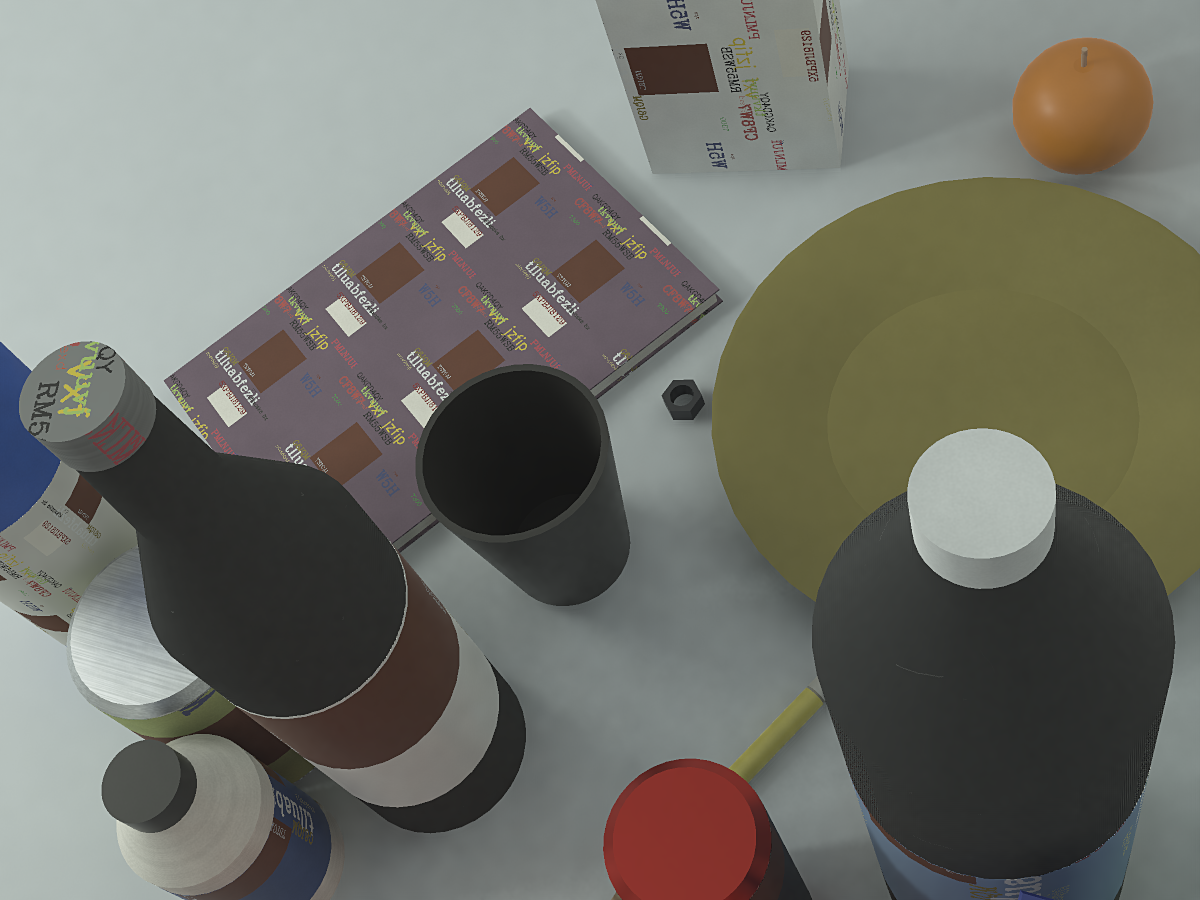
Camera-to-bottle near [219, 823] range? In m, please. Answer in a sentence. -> The picture puts the bottle near [219, 823] at a depth of 0.572 m.
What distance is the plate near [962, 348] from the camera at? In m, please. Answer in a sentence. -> In camera coordinates, the plate near [962, 348] has a depth of 0.695 m.
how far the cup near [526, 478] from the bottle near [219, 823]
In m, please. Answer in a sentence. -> distance from the cup near [526, 478] to the bottle near [219, 823] is roughly 0.200 m
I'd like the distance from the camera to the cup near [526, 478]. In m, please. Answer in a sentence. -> The camera's distance to the cup near [526, 478] comes out to 0.692 m.
